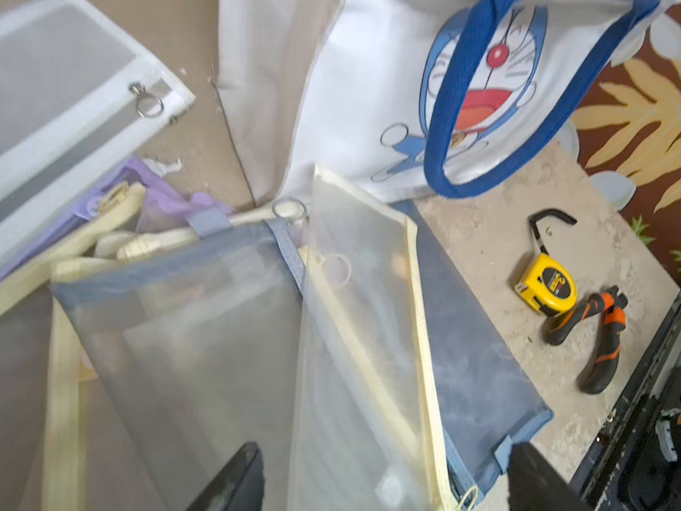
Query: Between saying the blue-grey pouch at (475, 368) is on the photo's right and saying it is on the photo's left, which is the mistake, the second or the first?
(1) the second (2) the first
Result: 1
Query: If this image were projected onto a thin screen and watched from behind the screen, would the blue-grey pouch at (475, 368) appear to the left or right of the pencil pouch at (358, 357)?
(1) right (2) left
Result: 2
